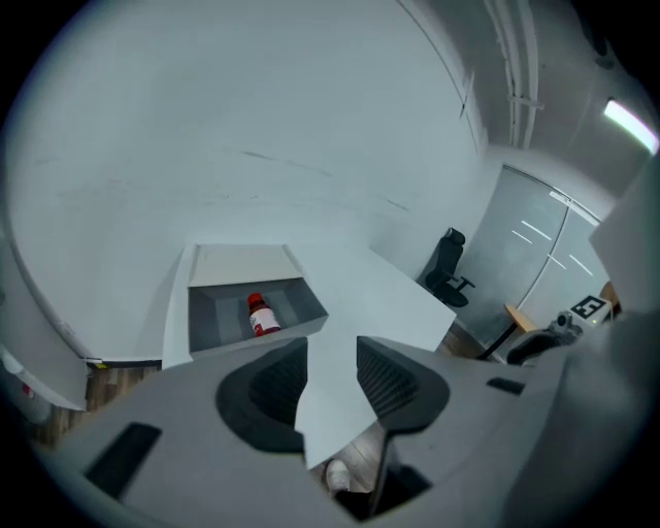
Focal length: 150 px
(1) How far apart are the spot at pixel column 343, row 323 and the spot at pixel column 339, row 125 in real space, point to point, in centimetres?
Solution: 62.5 centimetres
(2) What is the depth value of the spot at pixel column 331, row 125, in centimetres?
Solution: 42.2 centimetres
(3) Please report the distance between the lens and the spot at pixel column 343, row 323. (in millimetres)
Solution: 339 millimetres
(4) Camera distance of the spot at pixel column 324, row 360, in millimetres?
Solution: 246 millimetres
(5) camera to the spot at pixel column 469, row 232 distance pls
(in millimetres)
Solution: 1706 millimetres
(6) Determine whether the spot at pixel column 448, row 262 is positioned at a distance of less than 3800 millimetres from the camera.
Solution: yes
